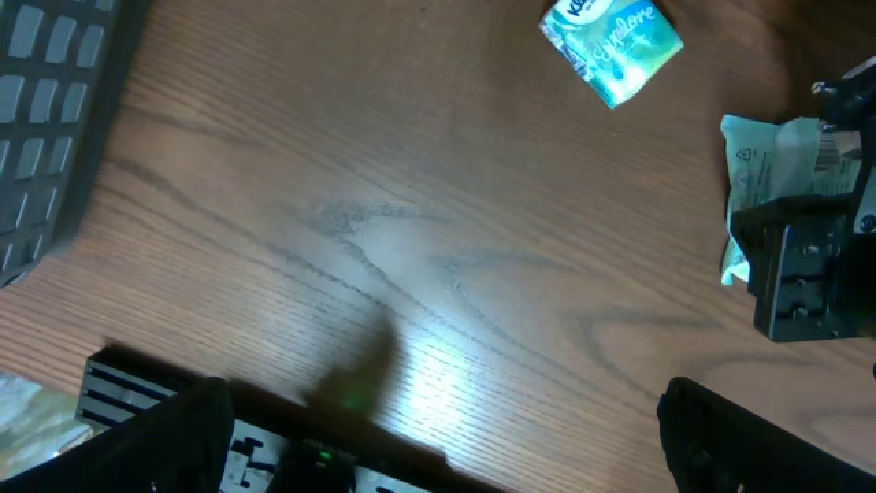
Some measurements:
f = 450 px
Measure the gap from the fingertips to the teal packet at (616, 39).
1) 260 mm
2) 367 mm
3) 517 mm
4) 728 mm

1

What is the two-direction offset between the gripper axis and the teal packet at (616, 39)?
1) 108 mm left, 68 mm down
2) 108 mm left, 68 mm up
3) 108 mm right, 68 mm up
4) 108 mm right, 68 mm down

3

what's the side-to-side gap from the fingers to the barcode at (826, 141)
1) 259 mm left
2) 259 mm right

2

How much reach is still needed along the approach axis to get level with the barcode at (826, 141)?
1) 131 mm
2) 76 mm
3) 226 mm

3

